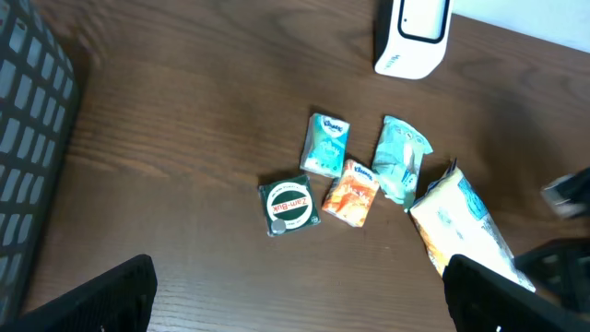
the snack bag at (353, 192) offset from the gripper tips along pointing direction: 10 inches
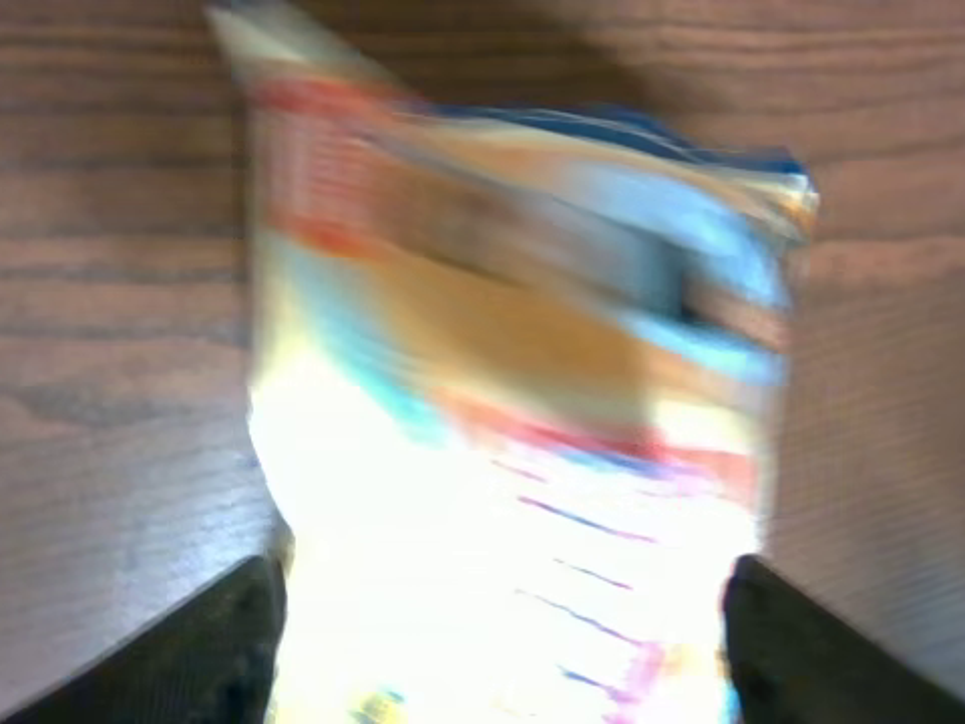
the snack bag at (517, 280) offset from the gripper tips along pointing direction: 2 inches
